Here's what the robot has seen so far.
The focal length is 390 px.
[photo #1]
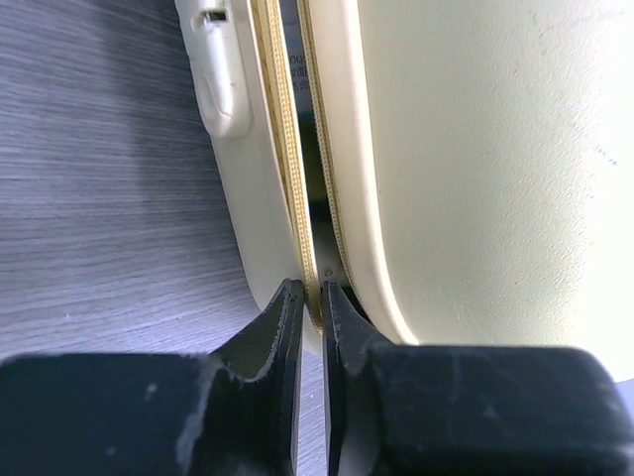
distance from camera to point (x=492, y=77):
0.113 m.
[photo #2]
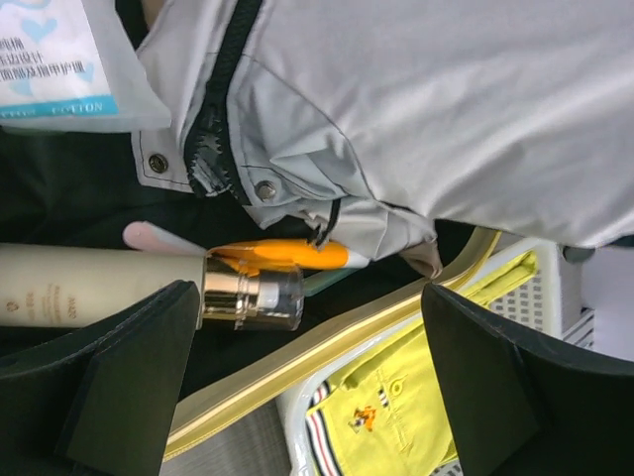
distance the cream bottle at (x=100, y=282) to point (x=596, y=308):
0.878 m.
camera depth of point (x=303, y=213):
0.245 m.
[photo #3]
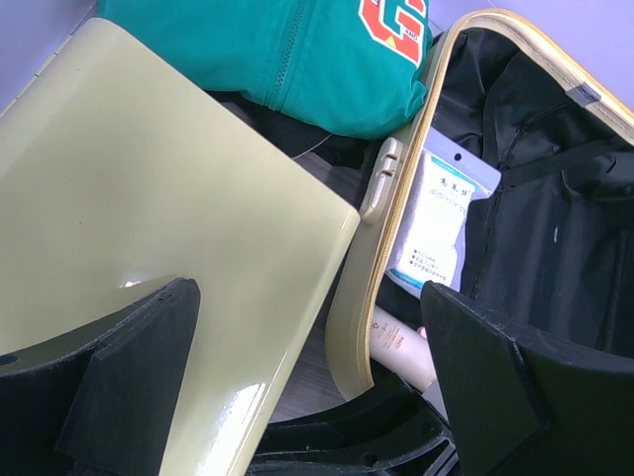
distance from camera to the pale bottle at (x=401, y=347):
0.340 m.
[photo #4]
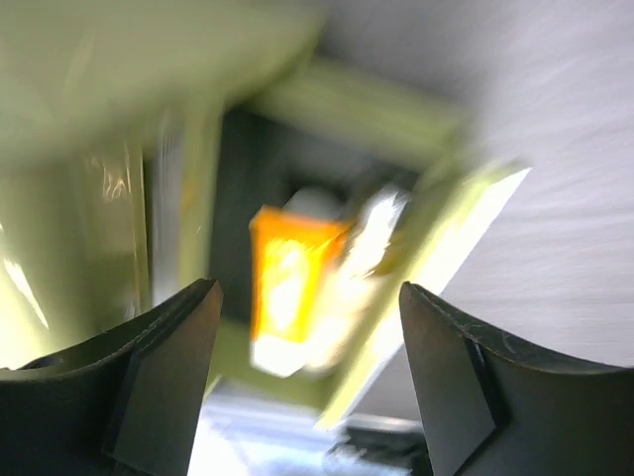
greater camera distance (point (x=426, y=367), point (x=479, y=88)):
Point (x=479, y=88).
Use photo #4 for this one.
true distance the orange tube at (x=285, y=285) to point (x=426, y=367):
0.132 m.
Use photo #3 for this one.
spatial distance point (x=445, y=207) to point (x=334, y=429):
0.228 m.
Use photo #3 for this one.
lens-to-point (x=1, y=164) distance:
0.133 m.
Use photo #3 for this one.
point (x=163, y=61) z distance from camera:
0.157 m.
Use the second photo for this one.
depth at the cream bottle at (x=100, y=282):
0.197 m.
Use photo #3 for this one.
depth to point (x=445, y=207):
0.369 m.
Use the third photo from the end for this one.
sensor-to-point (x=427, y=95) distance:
0.177 m.
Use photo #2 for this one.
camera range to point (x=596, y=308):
0.762 m.
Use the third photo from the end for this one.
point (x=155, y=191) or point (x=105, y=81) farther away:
Point (x=155, y=191).
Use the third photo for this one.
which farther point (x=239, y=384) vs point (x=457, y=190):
Point (x=457, y=190).
